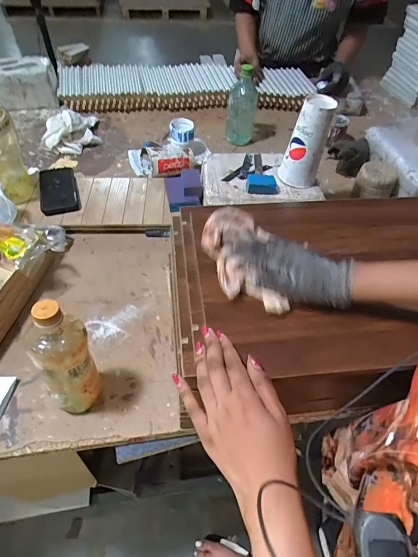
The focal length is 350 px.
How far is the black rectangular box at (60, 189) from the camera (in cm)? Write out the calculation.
Edges: (60, 168), (60, 214)
Physical size ≈ 11.5 cm
Apparent size = 214 - 168 = 46 px
Distance = focal length × physical size / apparent size = 350 × 11.5 / 46 = 87.5 cm
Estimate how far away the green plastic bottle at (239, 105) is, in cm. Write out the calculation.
Edges: (247, 63), (237, 146)
Physical size ≈ 23.8 cm
Apparent size = √((247 - 237)² + (146 - 63)²) = 84 px
Distance = focal length × physical size / apparent size = 350 × 23.8 / 84 = 99.2 cm
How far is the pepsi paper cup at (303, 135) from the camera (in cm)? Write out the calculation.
Edges: (320, 94), (293, 187)
Physical size ≈ 20.5 cm
Apparent size = √((320 - 293)² + (187 - 94)²) = 97 px
Distance = focal length × physical size / apparent size = 350 × 20.5 / 97 = 74.0 cm
